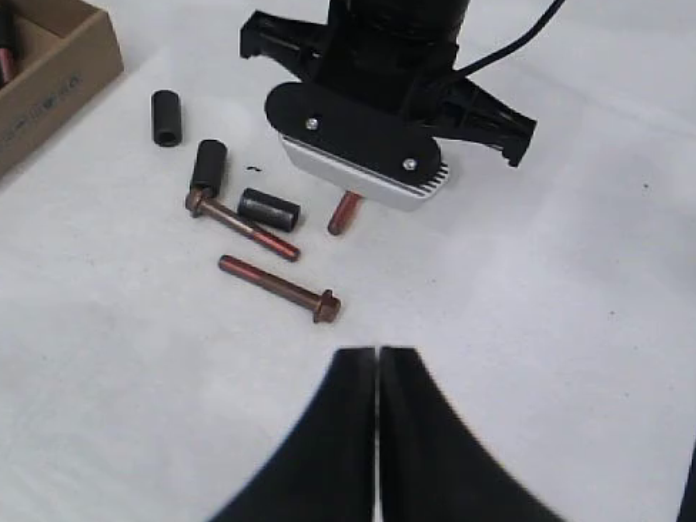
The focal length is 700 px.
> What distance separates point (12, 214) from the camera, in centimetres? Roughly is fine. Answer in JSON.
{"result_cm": 41}
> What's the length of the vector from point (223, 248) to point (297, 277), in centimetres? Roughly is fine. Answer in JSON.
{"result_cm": 5}
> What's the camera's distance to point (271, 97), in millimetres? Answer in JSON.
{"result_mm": 283}
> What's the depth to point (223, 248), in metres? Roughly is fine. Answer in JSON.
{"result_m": 0.41}
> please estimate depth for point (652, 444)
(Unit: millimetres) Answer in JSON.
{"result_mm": 374}
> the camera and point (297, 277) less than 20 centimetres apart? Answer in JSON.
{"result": false}
